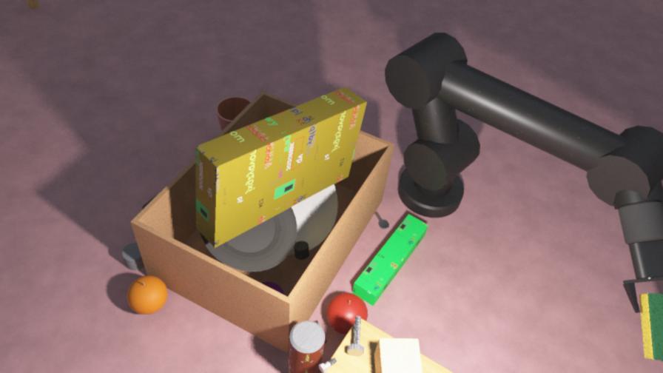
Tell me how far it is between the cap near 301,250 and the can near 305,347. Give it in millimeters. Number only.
205
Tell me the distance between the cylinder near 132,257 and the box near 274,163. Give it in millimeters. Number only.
348
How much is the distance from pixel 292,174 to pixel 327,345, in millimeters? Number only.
306
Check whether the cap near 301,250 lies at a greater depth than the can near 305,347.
yes
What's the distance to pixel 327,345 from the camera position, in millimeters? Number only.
966
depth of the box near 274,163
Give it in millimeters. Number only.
879
